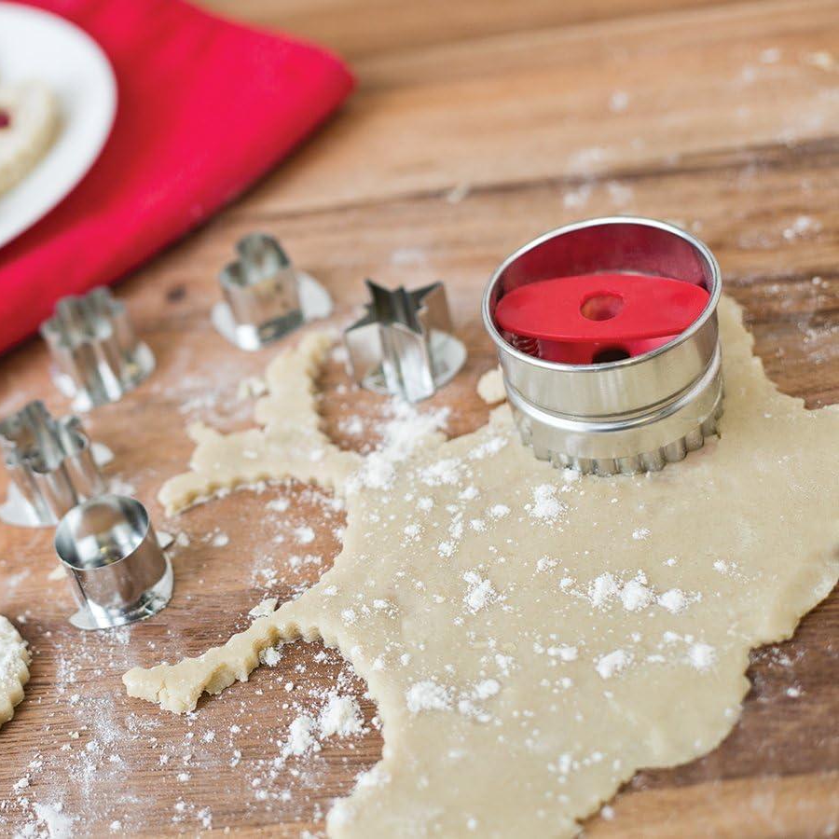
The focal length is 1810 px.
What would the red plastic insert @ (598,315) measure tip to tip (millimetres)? about 47 mm
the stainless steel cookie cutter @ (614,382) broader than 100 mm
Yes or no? no
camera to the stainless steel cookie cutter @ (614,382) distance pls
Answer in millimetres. about 386 mm
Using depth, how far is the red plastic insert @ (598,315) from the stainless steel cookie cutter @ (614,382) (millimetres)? about 23 mm
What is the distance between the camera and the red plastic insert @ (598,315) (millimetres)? about 404 mm
